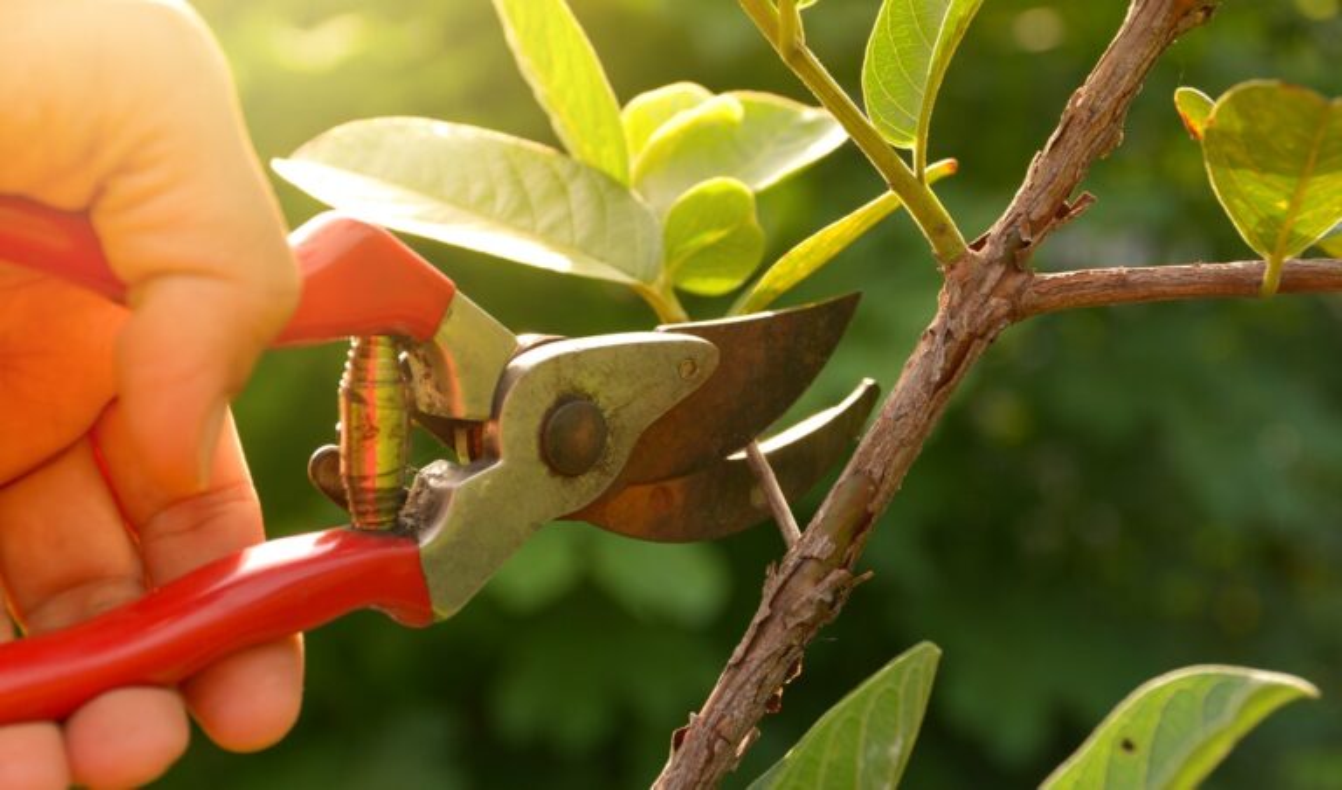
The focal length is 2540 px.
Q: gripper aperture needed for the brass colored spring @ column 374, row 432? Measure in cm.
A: 1.1 cm
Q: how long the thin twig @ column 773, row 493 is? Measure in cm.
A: 1.8 cm
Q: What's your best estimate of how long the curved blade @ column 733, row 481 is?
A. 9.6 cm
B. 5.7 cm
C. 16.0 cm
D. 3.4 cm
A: B.
